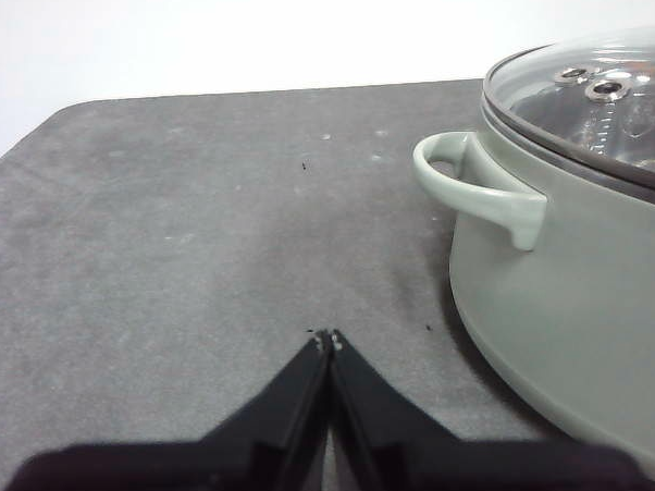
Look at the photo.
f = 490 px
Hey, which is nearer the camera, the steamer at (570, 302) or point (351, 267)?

The steamer at (570, 302)

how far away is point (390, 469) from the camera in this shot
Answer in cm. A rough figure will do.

About 6cm

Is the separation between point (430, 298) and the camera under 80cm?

Yes

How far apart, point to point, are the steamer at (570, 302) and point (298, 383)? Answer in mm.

About 133mm

